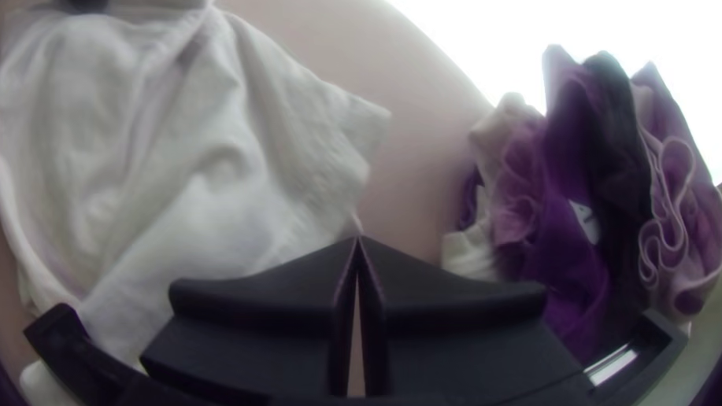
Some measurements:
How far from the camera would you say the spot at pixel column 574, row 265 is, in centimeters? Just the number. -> 10.9
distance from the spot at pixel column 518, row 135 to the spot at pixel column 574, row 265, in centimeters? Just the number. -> 10.5
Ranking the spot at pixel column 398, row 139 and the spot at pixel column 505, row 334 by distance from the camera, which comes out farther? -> spot at pixel column 398, row 139
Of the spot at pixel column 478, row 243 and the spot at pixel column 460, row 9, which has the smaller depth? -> spot at pixel column 478, row 243
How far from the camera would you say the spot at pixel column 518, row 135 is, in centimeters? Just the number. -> 17.2
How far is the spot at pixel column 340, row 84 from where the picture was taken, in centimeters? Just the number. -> 19.1
